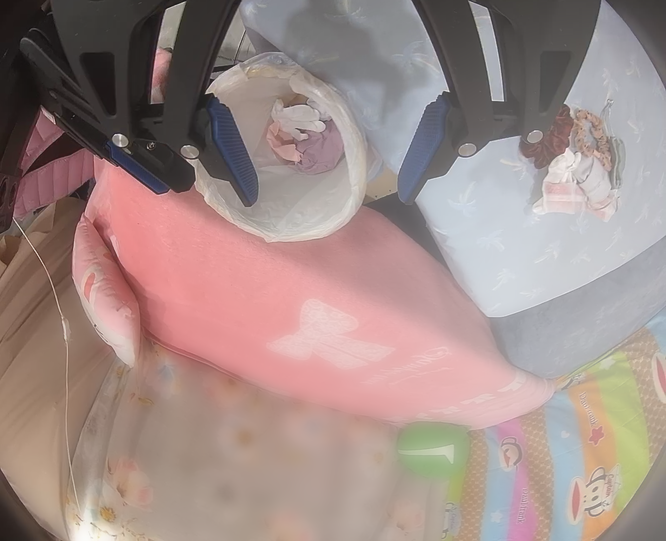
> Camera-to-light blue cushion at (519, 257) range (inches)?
12.4
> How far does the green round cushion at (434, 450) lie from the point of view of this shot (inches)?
32.9
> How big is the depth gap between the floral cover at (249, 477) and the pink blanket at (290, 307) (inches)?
6.3
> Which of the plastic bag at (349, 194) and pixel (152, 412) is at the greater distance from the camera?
pixel (152, 412)
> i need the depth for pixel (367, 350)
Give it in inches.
19.9
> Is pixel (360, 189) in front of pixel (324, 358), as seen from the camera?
yes
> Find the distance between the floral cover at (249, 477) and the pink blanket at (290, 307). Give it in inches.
26.9
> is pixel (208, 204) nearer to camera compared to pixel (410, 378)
yes
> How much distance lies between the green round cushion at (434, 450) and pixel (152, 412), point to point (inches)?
44.2
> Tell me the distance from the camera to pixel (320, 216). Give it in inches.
14.5
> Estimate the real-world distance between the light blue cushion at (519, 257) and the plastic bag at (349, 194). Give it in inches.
11.0
